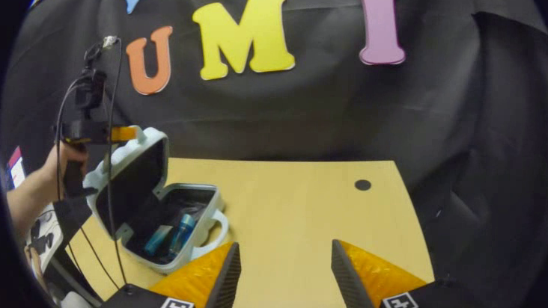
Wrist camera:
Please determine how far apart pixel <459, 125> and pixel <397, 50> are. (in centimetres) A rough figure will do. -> 41 centimetres
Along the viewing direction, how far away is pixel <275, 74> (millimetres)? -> 727 millimetres
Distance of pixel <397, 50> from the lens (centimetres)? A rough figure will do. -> 58 centimetres
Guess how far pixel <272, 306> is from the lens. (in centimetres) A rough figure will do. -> 37 centimetres
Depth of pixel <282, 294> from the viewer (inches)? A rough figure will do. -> 16 inches
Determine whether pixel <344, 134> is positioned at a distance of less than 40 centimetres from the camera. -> no
